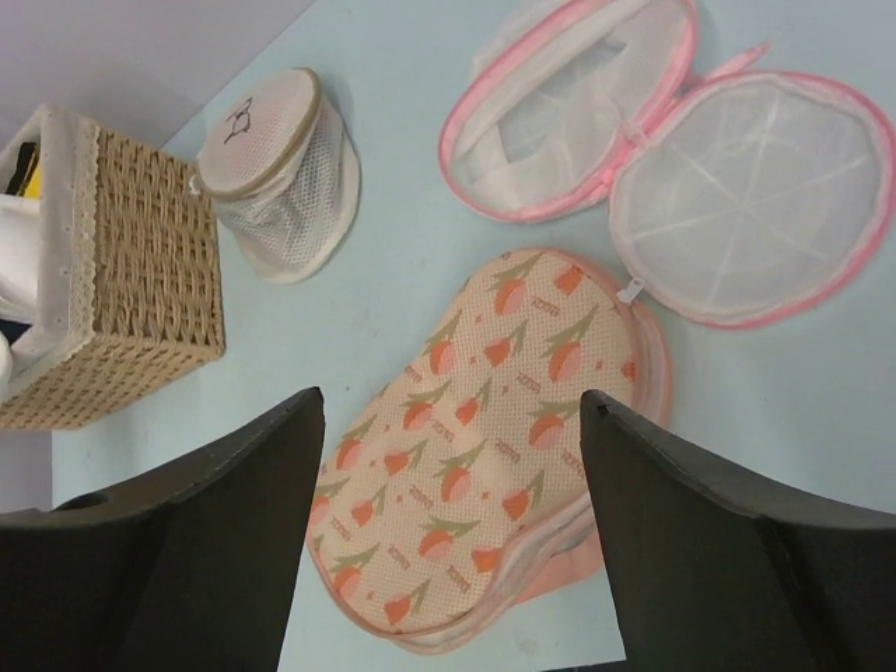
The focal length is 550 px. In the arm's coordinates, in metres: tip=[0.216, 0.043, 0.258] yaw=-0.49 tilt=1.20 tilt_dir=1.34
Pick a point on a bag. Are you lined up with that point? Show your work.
Bag: pixel (452, 514)
Where the gripper would land if lowered vertically: (664, 438)
Error right in the picture ≈ -0.141 m
Error up in the picture ≈ -0.049 m
Picture right, in the arm's axes = (cos(yaw), sin(yaw)) = (cos(-0.49), sin(-0.49)) = (0.882, -0.471)
Picture up, in the arm's axes = (-sin(yaw), cos(yaw)) = (0.471, 0.882)
Move = error right · picture right + error up · picture up = -0.141 · (0.882, -0.471) + (-0.049) · (0.471, 0.882) = (-0.147, 0.023) m
Target = tip + move = (0.216, 0.043) + (-0.147, 0.023) = (0.069, 0.066) m
Length of the move = √((-0.147)² + 0.023²) = 0.149 m
Lined up (within 0.02 m)? 0.149 ≥ 0.02, so no
